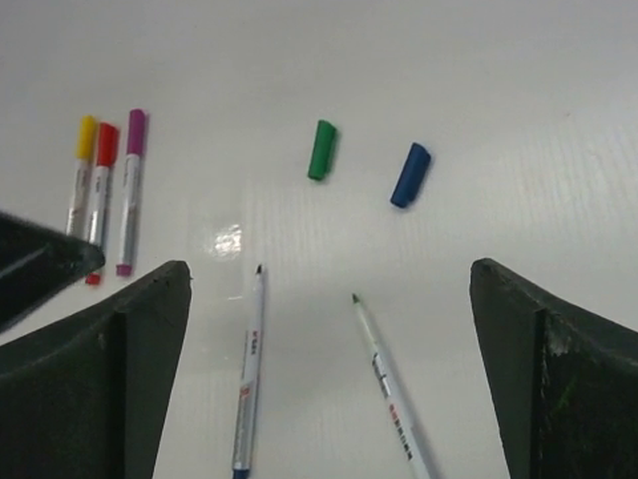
Question: Which horizontal direction in the camera image points from the blue cap at (411, 174) toward the blue-tipped pen at (249, 379): left or right?
Answer: Left.

Question: Which object has less sideways clearance from the picture's right border, the green-tipped pen at (399, 415) or the blue-tipped pen at (249, 379)?
Answer: The green-tipped pen.

